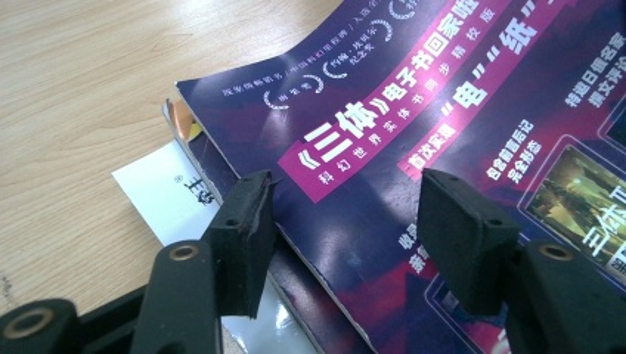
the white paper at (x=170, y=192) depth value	0.13 meters
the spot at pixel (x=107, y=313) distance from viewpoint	0.06 meters
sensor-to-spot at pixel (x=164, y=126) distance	0.18 meters
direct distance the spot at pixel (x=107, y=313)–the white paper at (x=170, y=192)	0.07 meters
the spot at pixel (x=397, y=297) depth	0.11 meters
